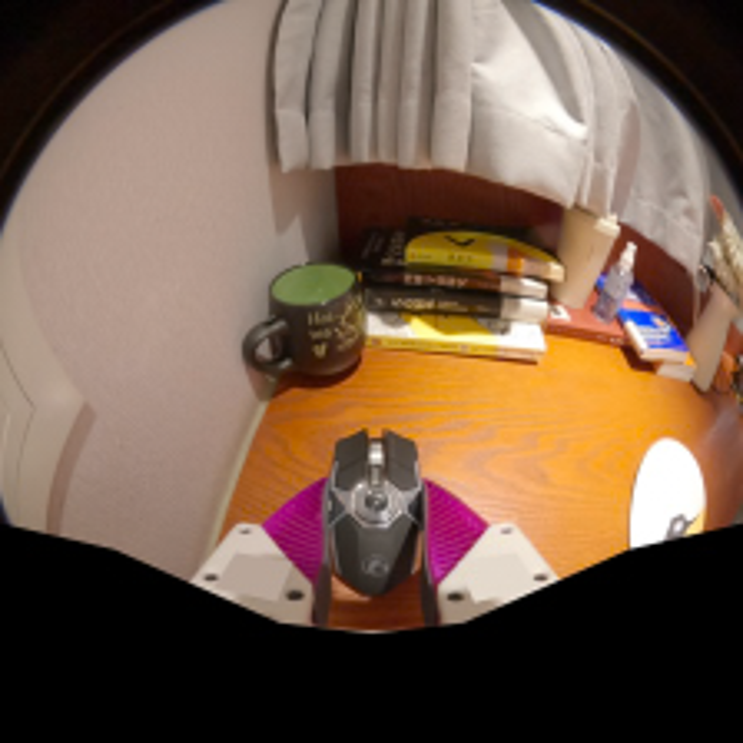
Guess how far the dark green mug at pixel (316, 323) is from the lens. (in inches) 9.3 in
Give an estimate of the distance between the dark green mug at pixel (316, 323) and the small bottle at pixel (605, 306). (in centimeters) 40.5 cm
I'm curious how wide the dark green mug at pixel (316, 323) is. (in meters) 0.086 m
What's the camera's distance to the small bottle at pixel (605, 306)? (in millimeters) 317 mm
